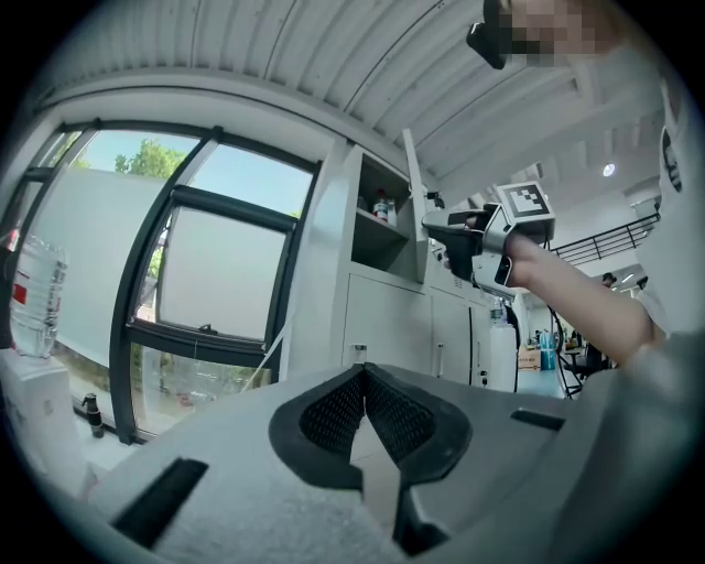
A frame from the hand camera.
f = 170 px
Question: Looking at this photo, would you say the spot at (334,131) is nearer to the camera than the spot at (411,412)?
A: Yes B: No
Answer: B

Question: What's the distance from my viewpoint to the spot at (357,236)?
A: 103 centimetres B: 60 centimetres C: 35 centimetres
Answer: B

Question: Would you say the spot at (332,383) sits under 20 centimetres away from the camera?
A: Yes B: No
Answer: A

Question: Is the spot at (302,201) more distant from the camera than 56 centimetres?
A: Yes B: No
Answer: A

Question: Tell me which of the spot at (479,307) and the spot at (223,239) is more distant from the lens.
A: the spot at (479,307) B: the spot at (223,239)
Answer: B

